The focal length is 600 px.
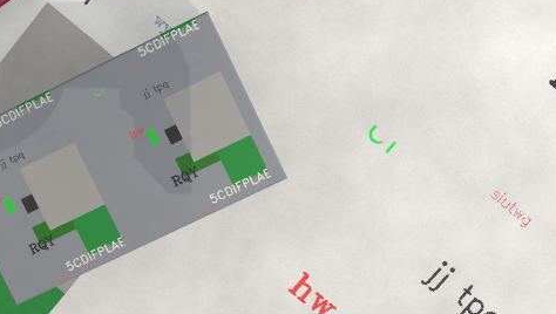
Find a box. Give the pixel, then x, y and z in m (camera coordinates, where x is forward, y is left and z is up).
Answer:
(112,159), at (0.226, 0.064, -0.001)

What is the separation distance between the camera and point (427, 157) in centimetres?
28.0

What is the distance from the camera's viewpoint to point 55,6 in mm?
256

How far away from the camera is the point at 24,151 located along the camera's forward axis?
0.222 metres

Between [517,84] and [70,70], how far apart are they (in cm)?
19.8

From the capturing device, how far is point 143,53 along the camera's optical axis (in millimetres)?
223

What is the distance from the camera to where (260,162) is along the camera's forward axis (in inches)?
9.12

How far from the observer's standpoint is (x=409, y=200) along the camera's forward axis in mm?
281

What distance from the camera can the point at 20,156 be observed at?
222mm

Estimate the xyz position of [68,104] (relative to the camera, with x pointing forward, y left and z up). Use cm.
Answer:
(22.2, 8.0, 2.0)

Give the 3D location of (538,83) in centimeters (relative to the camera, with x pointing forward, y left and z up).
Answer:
(28.1, -11.3, 3.2)

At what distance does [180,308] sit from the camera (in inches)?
10.90
